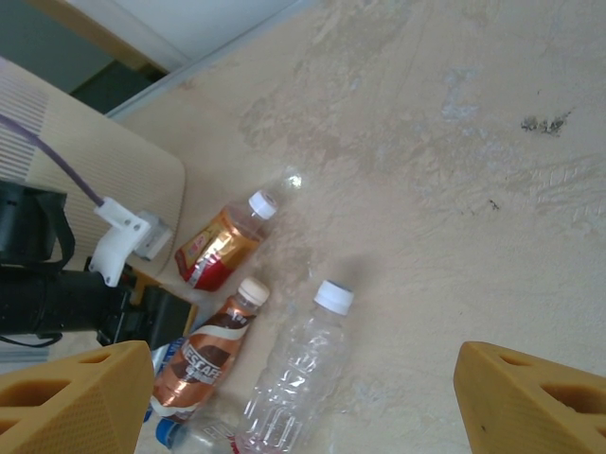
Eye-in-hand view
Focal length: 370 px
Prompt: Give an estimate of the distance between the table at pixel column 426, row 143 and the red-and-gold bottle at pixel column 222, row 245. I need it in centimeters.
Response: 22.9 centimetres.

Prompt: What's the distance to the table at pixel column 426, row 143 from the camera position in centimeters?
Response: 35.1 centimetres.

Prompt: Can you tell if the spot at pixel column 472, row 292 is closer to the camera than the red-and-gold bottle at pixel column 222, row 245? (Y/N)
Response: Y.

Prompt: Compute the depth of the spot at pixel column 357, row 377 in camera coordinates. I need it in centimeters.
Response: 33.1 centimetres.

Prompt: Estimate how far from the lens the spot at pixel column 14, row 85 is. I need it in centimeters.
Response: 37.3 centimetres.

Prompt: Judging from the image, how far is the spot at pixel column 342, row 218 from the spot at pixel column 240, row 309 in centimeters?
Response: 14.1 centimetres.

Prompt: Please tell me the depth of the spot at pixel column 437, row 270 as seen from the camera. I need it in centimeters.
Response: 31.5 centimetres.

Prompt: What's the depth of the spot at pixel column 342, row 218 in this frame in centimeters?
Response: 38.3 centimetres.

